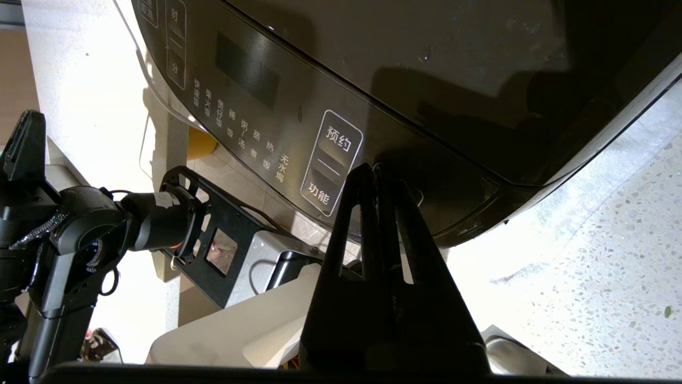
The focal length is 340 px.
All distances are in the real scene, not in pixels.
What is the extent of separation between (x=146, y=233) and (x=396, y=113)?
1.539 ft

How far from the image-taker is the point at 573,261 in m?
0.284

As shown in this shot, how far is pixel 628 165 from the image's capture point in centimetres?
24.7

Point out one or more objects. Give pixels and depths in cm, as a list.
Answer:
- glossy button panel [276, 122]: 15.1 cm

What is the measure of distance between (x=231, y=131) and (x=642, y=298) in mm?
324

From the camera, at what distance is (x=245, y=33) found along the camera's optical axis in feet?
0.464

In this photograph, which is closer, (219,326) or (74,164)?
(219,326)

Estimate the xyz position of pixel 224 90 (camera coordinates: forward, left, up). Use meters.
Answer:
(0.166, 0.057, 0.050)

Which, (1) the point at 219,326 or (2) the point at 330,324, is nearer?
(2) the point at 330,324

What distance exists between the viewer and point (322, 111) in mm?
133

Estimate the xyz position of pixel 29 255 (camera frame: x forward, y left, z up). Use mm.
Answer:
(381, 351, -70)

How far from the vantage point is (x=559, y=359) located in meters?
0.309

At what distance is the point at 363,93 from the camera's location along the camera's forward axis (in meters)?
0.118

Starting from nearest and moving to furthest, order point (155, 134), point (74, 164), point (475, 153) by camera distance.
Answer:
point (475, 153) < point (155, 134) < point (74, 164)

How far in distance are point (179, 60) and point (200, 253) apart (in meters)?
0.410

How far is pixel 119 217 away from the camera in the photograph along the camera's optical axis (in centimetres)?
43.4

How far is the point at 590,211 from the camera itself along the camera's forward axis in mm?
268

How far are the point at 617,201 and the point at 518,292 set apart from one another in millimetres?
114
